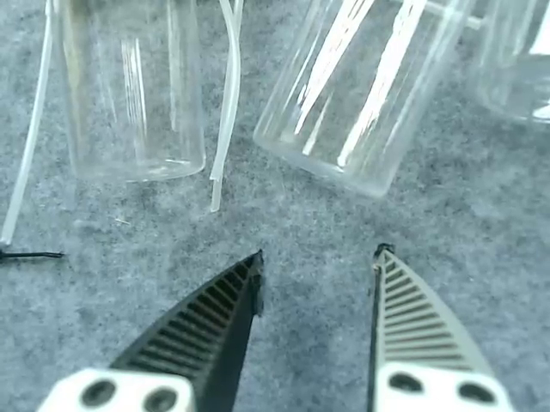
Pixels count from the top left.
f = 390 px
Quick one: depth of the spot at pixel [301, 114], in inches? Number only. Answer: 5.1
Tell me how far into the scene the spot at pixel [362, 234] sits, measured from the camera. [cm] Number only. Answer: 12.6
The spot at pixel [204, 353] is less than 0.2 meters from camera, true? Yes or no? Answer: Yes.
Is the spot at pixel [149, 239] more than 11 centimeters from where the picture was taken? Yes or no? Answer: Yes.
